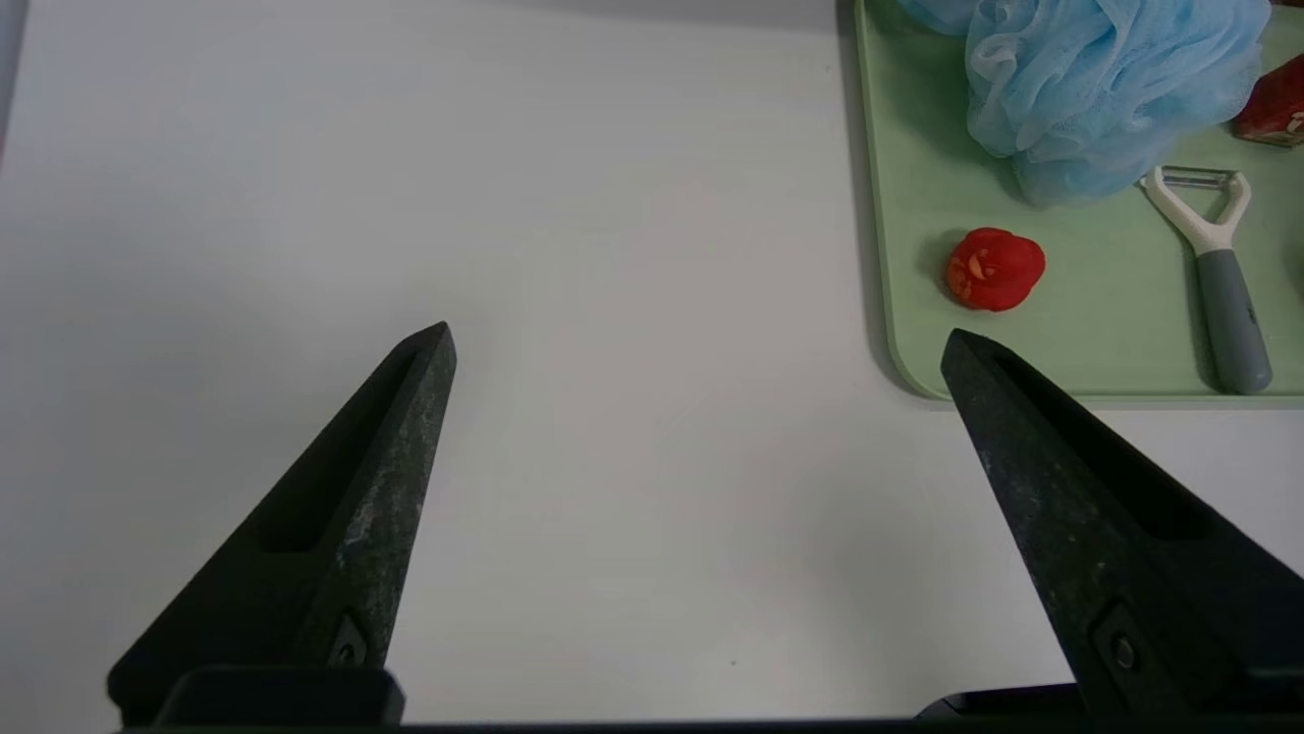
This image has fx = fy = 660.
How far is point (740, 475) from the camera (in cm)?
32.4
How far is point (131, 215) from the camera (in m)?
0.304
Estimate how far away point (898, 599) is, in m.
0.323
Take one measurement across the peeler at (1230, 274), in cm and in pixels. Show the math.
True size: about 13.8 cm
Opposite edges: (1187, 167), (1272, 376)
Size in pixels = sqrt((1272 - 1187)^2 + (376 - 167)^2) = 226 px
